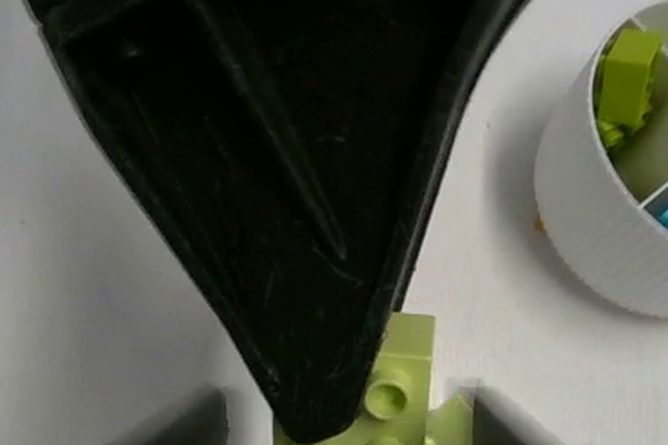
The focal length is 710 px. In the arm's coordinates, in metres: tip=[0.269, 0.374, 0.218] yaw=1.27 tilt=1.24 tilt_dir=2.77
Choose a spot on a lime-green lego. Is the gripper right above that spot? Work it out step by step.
Lime-green lego: at (629, 63)
Where the gripper would land: (346, 402)
Offset right in the picture ≈ 0.141 m
Offset up in the picture ≈ 0.187 m
Picture right, in the arm's axes = (cos(yaw), sin(yaw)) = (cos(1.27), sin(1.27)) = (0.296, 0.955)
Picture up, in the arm's axes = (-sin(yaw), cos(yaw)) = (-0.955, 0.296)
Move = offset right × picture right + offset up × picture up = 0.141 × (0.296, 0.955) + 0.187 × (-0.955, 0.296) = (-0.137, 0.190) m
Target = tip + move = (0.269, 0.374) + (-0.137, 0.190) = (0.132, 0.564) m
Length of the move = √((-0.137)² + 0.190²) = 0.234 m
Lined up (within 0.02 m)? 0.234 ≥ 0.02, so no
